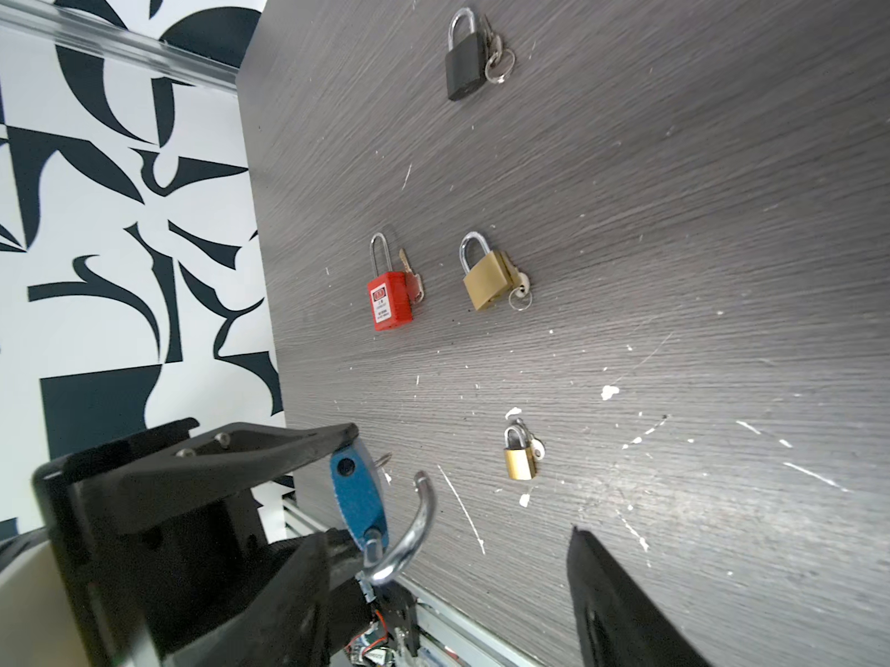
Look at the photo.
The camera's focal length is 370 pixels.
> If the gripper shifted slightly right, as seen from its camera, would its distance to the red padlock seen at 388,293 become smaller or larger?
Larger.
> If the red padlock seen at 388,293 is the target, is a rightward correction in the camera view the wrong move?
Yes.
